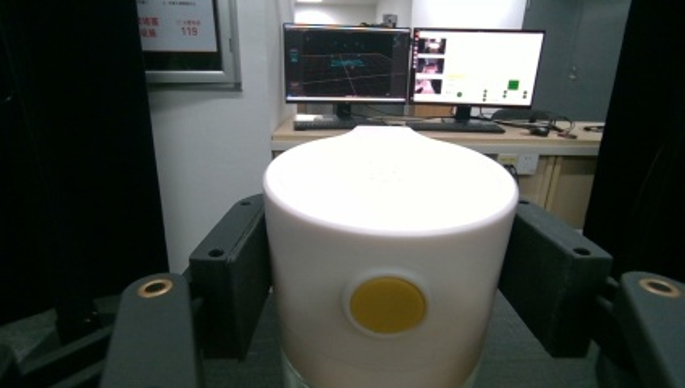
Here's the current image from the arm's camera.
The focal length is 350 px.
Input: depth from camera for the white cylinder at <388, 267>
Output: 0.2ft
Input: depth from camera for the spot at <139, 272>
Output: 4.5ft
Input: depth from camera for the spot at <462, 36>
Output: 5.0ft
Input: depth from camera for the spot at <78, 299>
Output: 3.9ft
Input: depth from camera for the spot at <396, 107>
Output: 5.7ft
Input: depth from camera for the spot at <466, 89>
Output: 5.3ft
Input: How far would I have to move to get from the spot at <396, 177> to the spot at <396, 107> in a straight line?
Output: 5.7ft
Input: Let me know whether the spot at <396, 177> is farther from the camera than 0.2ft.
Output: yes
